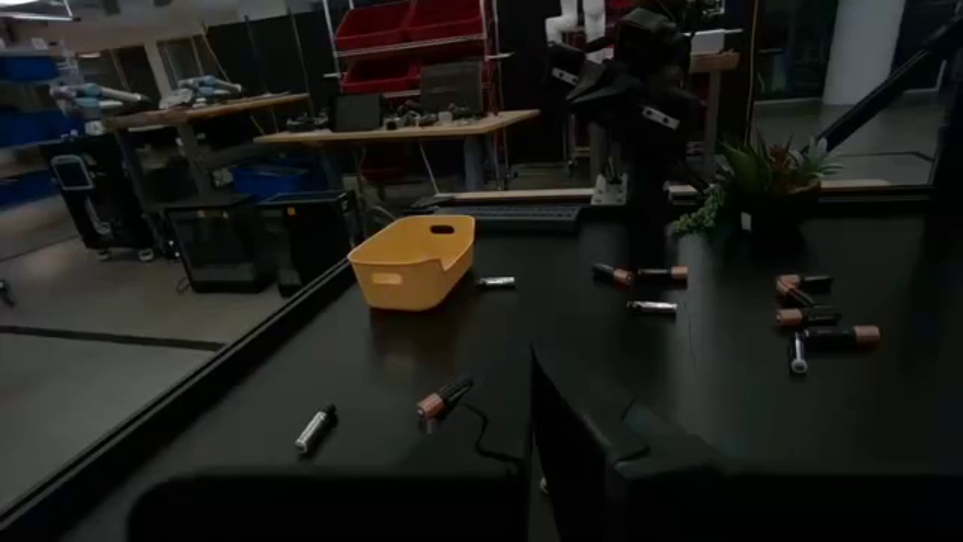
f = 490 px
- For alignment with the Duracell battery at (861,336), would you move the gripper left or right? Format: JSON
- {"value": "right"}
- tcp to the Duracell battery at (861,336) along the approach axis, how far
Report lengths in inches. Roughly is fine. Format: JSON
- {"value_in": 9}
